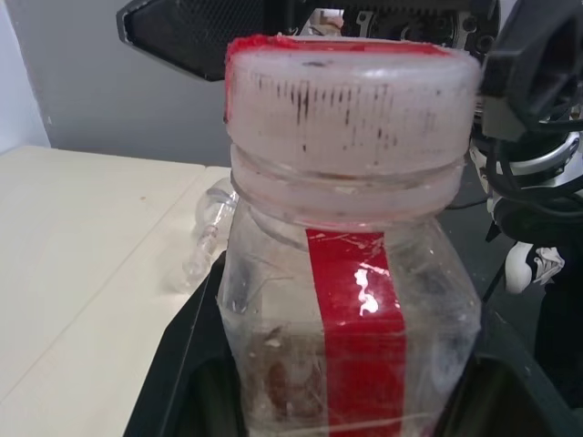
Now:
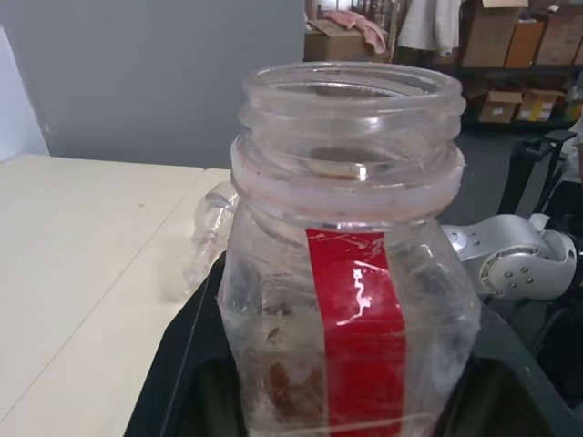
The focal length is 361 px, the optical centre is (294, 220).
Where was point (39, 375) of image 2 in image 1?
[37, 362]
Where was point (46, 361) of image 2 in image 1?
[44, 348]
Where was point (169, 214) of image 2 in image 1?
[170, 208]
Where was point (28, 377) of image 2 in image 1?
[26, 363]
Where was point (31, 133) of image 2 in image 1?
[32, 125]
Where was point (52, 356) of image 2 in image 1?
[50, 343]
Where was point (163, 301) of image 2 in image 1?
[163, 292]
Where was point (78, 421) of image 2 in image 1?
[76, 407]
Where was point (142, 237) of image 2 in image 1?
[142, 230]
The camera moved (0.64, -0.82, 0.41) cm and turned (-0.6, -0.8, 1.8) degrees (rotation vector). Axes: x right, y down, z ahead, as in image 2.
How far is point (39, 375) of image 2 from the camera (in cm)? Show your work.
Same point in image 1: (37, 362)
Lens distortion: too large to triangulate
Estimated depth ≈ 30.4 cm
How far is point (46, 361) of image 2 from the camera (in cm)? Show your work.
Same point in image 1: (44, 348)
Lens distortion: too large to triangulate
Estimated depth ≈ 31.5 cm
